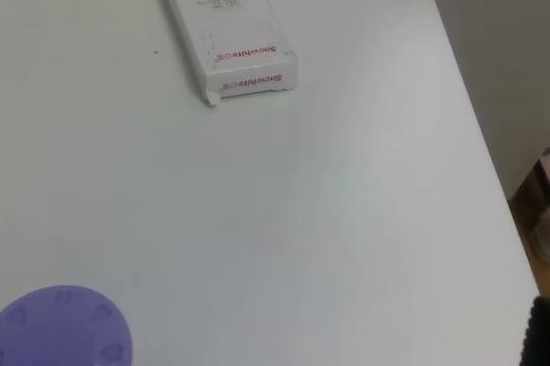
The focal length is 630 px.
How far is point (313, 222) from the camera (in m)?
0.434
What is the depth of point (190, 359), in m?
0.372
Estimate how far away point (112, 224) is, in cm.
42.4
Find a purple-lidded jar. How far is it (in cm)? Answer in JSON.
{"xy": [61, 356], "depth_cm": 31.3}
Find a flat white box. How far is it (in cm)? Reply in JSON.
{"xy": [227, 26], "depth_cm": 50.5}
